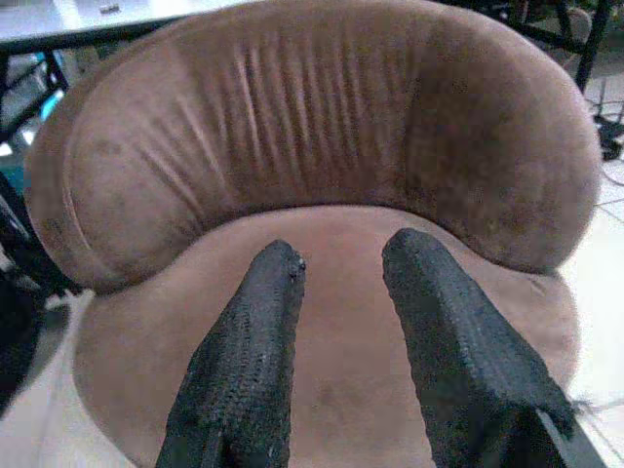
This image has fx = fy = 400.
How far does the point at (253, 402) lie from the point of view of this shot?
58 millimetres
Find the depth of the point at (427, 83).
679 millimetres
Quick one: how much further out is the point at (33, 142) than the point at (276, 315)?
558 millimetres
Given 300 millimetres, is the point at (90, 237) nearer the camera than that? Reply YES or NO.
NO
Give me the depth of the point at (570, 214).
559 millimetres
